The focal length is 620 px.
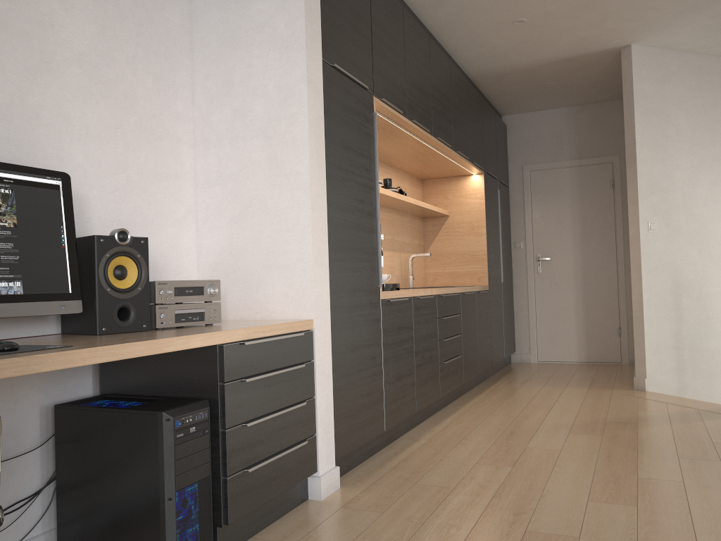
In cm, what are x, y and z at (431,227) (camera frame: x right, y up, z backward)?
(68, 40, -591)

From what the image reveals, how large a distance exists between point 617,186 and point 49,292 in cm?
579

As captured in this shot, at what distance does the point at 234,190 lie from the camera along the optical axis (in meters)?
2.79

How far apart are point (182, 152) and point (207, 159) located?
11 cm

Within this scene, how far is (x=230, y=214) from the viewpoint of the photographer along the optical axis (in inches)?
110

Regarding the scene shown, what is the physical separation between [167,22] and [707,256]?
14.6 ft

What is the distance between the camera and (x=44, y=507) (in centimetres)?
209

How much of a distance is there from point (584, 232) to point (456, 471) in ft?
14.0

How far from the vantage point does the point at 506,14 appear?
4.26 metres

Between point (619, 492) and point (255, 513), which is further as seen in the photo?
point (619, 492)

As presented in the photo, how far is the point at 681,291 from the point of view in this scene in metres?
4.97

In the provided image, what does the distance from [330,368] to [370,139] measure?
1.24 metres

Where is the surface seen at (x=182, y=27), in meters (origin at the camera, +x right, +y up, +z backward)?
(-0.81, 1.11, -2.84)

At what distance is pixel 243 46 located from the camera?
2776mm

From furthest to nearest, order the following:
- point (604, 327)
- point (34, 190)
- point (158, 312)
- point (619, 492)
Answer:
point (604, 327) > point (619, 492) > point (158, 312) > point (34, 190)

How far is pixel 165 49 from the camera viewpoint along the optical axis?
8.97ft

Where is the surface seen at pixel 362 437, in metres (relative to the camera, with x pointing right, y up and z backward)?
(0.01, -0.81, -3.02)

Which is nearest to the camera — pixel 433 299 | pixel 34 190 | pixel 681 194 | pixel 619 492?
pixel 34 190

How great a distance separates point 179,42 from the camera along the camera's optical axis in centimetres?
282

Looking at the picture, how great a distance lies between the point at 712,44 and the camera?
16.2ft

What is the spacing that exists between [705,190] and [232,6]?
414 centimetres

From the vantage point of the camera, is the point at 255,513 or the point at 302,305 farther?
the point at 302,305
